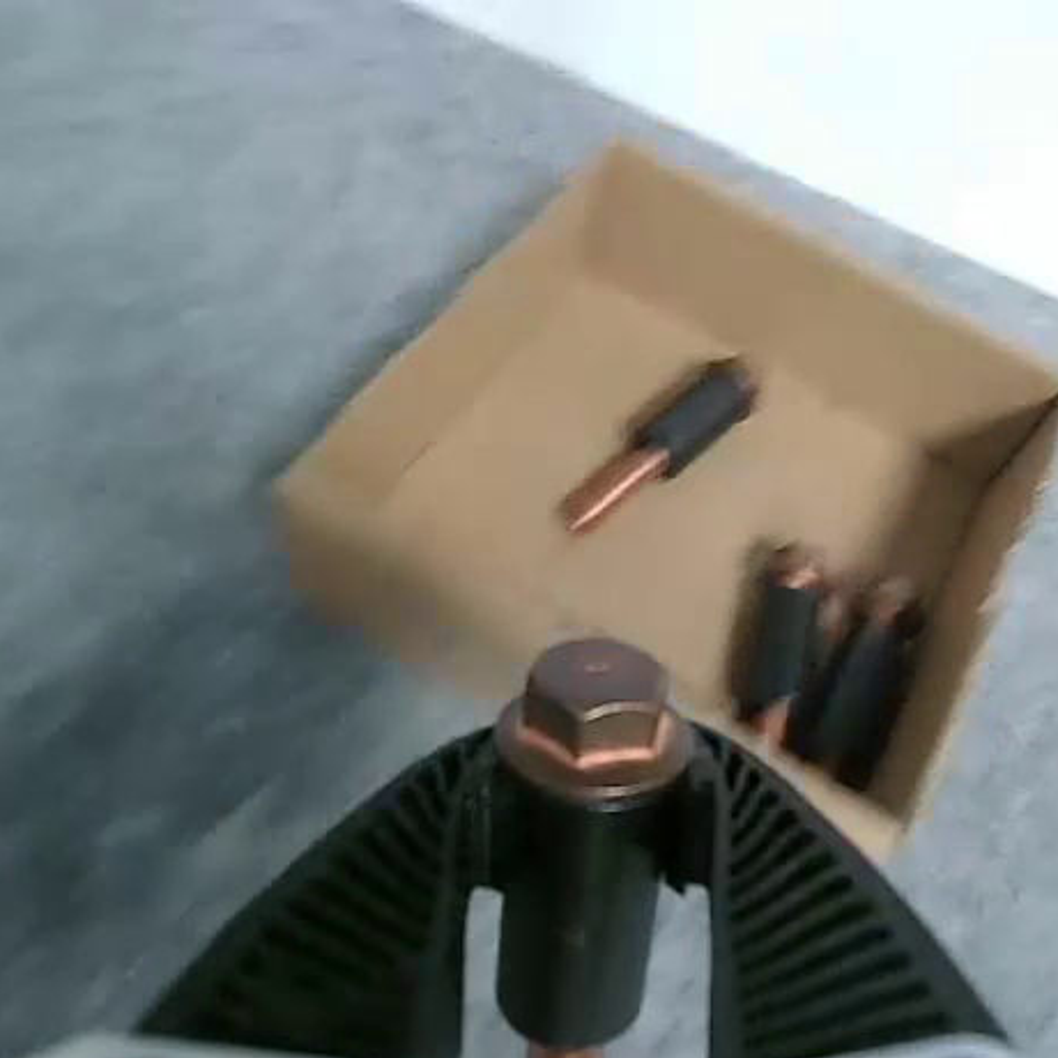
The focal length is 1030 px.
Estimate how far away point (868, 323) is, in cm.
30.7
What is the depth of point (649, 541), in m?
0.297
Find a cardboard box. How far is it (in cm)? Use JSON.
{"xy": [893, 449], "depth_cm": 33.3}
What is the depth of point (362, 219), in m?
0.345
